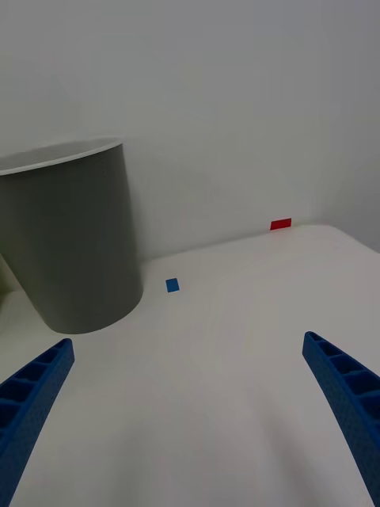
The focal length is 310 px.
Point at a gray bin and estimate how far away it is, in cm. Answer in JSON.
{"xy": [75, 238], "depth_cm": 35.6}
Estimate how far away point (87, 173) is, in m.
0.33
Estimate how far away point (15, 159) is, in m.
0.45
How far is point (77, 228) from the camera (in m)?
0.35
